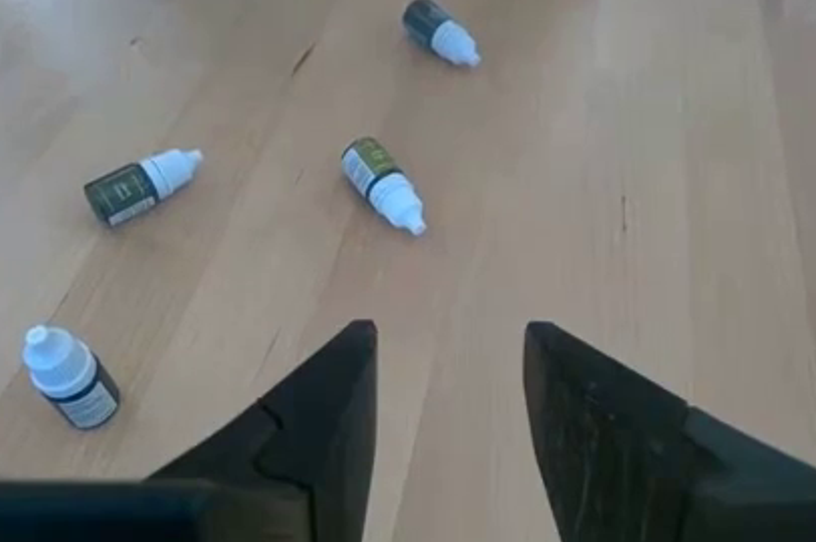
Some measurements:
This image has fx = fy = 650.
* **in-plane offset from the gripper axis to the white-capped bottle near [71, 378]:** Left 10.4 centimeters and down 4.4 centimeters.
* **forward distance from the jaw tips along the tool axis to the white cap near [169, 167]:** 16.4 centimeters.
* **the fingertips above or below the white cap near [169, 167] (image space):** Below.
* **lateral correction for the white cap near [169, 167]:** Left 9.9 centimeters.
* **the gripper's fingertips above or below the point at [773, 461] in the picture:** Above.
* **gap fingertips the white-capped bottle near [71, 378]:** 13.3 centimeters.
